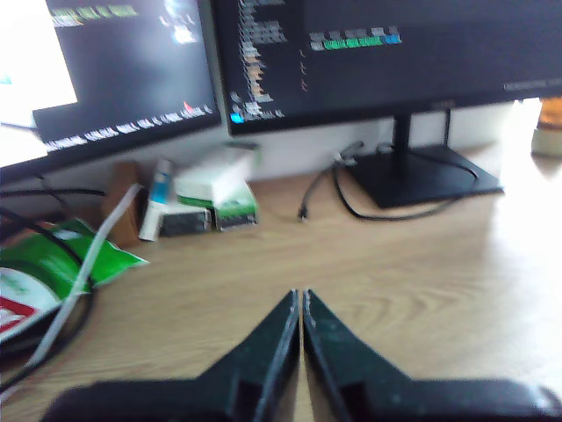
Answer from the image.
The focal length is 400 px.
1. How much distance lies between point <339, 244> and the green packet @ <53, 263>, point to point?
Around 292 millimeters.
2. How much is the distance from point <454, 121> to point <221, 204>?
Around 427 millimeters.
3. Distance of the green packet @ <53, 263> from the lens?
Around 389 millimeters.
4. I'd like to know which is nearer the camera: point <58, 284> or point <221, 204>.
Point <58, 284>.
